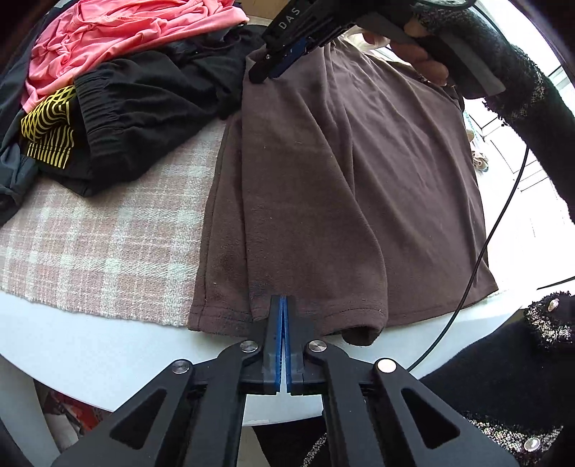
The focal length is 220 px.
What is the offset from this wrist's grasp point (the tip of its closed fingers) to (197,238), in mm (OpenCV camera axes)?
(-59, -38, 11)

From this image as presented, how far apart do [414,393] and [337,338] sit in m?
0.101

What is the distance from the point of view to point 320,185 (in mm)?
147

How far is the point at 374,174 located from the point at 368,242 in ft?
0.273

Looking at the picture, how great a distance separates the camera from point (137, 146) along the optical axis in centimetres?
11.8

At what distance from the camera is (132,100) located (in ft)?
0.351

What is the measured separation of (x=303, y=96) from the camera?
7.12 inches

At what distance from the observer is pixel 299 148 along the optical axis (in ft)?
0.502

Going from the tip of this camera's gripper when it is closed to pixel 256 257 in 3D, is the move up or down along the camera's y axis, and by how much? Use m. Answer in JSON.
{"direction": "up", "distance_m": 0.026}

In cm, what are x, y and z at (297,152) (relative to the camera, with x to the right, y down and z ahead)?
(1.0, -6.7, 15.2)

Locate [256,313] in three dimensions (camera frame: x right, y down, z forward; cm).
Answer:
(-1.6, 4.0, 12.0)

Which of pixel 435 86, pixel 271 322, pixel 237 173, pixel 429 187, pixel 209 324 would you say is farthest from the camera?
pixel 435 86

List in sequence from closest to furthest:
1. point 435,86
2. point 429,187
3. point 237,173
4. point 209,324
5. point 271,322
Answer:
point 271,322, point 209,324, point 237,173, point 429,187, point 435,86

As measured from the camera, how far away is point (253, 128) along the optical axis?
0.156 meters

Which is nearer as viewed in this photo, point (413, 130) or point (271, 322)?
point (271, 322)

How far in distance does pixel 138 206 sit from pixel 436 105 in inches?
19.41

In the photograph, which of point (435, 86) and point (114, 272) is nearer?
point (114, 272)

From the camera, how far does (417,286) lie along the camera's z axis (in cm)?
17.1

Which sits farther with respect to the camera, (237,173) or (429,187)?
(429,187)

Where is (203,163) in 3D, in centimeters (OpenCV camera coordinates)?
(-6.4, -6.2, 15.7)

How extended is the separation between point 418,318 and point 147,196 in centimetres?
24.6

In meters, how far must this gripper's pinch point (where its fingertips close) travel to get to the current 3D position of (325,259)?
0.035

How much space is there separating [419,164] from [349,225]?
6.76 inches

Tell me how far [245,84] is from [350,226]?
166 mm

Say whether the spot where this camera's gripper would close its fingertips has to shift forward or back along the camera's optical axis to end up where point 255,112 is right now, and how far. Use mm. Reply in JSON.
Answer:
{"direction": "forward", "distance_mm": 30}

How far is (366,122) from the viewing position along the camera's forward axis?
0.212 meters

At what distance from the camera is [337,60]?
0.814 ft
